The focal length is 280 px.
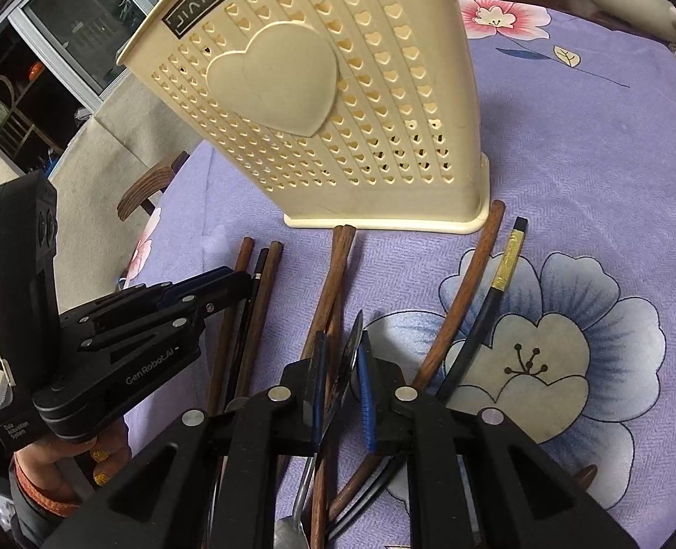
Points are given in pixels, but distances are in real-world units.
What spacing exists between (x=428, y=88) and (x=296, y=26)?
0.045 metres

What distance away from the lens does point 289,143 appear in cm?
11.8

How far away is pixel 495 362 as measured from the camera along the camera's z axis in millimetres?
100

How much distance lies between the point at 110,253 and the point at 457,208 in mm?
1049

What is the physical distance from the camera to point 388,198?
0.439 ft

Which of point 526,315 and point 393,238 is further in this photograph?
point 393,238

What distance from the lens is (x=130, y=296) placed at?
0.143 metres

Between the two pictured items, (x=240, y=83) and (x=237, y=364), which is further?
(x=237, y=364)

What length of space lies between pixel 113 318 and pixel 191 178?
263 millimetres

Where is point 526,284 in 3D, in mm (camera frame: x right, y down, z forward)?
(84, 5, 107)

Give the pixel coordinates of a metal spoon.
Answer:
(288, 538)

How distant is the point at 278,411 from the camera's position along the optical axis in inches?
2.97

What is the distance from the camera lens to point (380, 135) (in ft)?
0.319

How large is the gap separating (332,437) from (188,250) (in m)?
0.214

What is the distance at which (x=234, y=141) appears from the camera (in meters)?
0.123

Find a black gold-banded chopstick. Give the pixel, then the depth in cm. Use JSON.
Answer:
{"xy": [505, 272], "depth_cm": 10.9}

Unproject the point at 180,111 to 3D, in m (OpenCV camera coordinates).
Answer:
(-0.078, -0.079, 0.106)

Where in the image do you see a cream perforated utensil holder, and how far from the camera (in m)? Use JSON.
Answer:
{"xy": [340, 106], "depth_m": 0.088}

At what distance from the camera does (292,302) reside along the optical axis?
0.529 feet

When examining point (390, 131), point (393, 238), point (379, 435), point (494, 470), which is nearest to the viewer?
point (494, 470)
